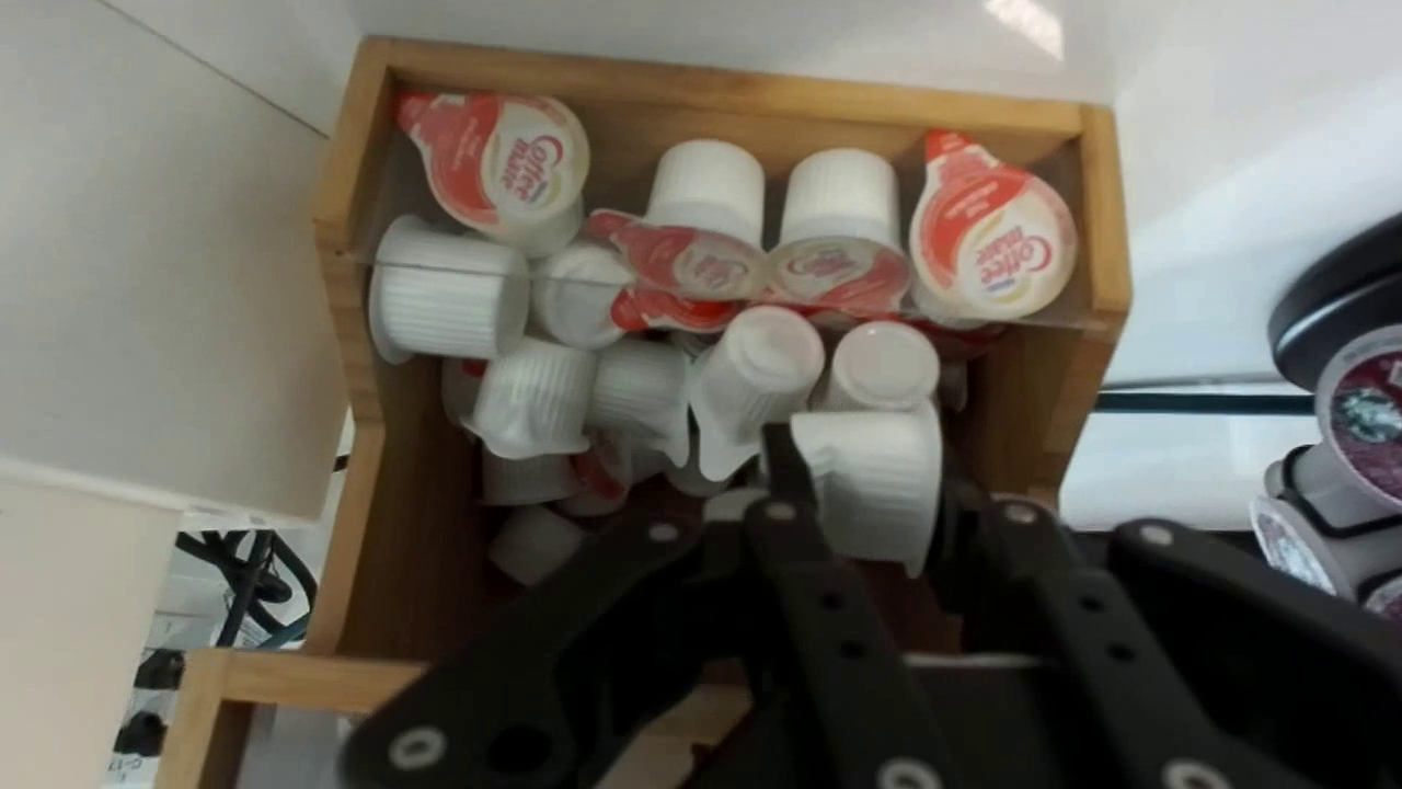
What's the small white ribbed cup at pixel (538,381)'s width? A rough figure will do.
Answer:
about 27 mm
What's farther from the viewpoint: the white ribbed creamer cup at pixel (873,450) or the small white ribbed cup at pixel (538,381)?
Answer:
the small white ribbed cup
